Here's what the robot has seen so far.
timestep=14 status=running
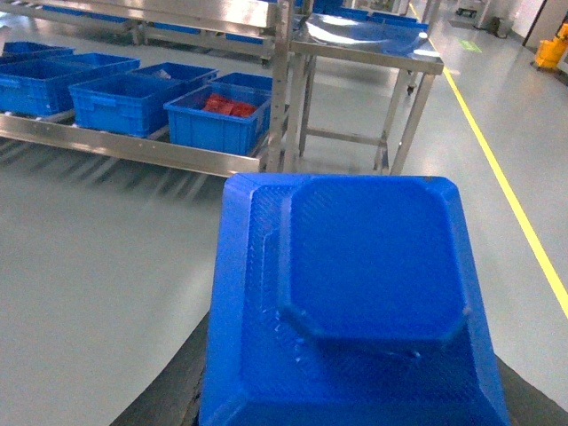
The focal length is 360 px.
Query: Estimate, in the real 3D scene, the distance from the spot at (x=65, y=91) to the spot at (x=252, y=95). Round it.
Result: 0.8 m
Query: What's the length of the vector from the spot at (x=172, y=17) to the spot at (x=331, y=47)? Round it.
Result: 0.5 m
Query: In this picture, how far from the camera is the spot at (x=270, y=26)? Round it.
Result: 1.2 m
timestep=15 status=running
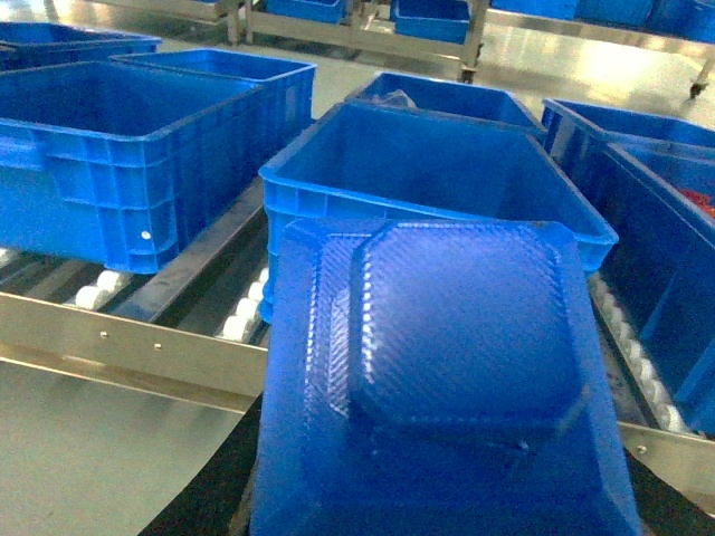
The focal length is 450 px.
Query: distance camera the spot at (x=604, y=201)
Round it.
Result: 0.7 m
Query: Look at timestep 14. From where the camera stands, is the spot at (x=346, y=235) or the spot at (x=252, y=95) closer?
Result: the spot at (x=346, y=235)
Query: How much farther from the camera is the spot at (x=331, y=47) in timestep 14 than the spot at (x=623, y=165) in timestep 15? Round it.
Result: 0.6 m
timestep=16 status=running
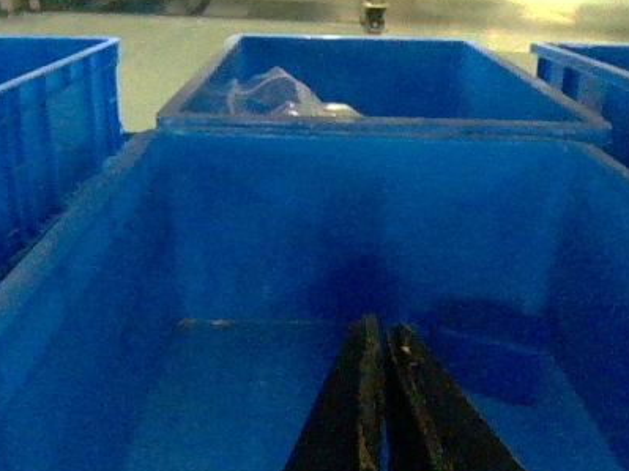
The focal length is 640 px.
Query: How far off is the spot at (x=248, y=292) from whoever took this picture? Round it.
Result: 0.5 m
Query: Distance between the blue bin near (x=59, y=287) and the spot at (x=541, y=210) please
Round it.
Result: 0.3 m
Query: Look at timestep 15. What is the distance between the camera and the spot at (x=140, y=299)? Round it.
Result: 0.5 m
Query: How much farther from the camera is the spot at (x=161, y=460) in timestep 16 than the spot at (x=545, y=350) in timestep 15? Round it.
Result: 0.3 m
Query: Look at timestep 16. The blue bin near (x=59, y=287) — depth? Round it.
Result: 0.3 m
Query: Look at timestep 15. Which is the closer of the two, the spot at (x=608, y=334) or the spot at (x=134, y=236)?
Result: the spot at (x=134, y=236)
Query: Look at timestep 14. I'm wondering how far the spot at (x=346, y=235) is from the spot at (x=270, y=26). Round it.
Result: 1.3 m
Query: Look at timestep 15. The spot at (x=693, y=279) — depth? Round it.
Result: 0.5 m
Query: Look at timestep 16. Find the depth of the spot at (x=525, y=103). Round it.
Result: 0.6 m
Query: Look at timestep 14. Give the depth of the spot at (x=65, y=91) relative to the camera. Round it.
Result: 1.6 m
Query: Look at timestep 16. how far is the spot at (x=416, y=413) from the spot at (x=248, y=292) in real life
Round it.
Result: 0.4 m
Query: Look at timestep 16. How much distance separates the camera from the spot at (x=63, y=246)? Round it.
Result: 0.3 m
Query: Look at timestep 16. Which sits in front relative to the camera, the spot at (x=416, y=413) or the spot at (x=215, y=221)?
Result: the spot at (x=416, y=413)
